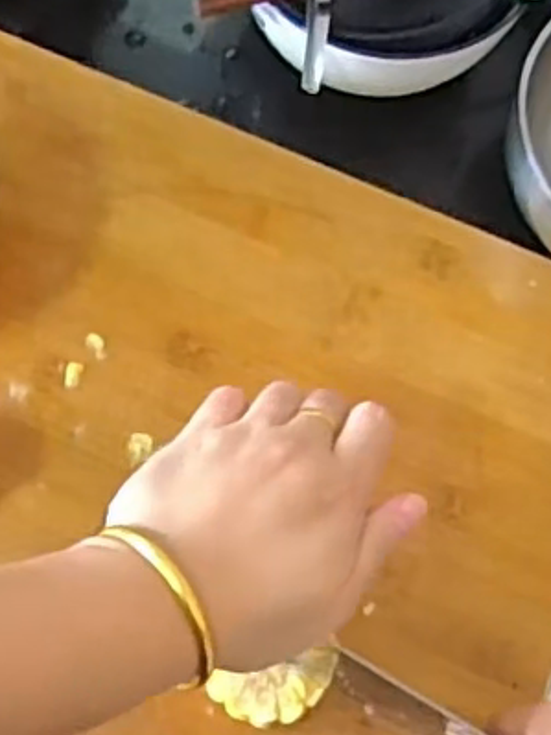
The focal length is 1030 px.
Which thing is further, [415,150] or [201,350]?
[415,150]

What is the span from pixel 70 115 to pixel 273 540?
283 millimetres

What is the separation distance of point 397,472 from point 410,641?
0.08 m

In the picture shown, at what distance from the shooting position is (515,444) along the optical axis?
0.49m

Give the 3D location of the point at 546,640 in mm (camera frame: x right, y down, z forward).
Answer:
(122, 123, 466)

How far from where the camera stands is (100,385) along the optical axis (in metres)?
0.48

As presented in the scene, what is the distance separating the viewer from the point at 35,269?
498mm

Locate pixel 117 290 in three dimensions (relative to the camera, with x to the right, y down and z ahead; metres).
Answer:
(-0.076, -0.037, 0.497)

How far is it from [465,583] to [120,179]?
0.26 metres

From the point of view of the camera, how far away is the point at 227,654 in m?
0.32

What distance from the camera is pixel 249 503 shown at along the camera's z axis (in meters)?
0.34

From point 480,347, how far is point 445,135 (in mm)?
168

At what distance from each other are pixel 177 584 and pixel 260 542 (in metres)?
0.03

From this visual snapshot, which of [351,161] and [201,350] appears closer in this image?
[201,350]

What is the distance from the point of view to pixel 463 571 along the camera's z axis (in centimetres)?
46.8

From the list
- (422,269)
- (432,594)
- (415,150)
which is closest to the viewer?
(432,594)

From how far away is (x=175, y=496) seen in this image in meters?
0.34

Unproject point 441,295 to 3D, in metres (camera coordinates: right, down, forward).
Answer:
(0.080, -0.035, 0.507)

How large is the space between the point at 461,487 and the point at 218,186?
0.617 feet

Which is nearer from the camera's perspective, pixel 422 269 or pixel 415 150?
pixel 422 269

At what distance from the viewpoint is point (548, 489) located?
1.585ft

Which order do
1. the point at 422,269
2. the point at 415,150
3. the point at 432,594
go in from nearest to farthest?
1. the point at 432,594
2. the point at 422,269
3. the point at 415,150

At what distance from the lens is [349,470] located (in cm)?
35.8
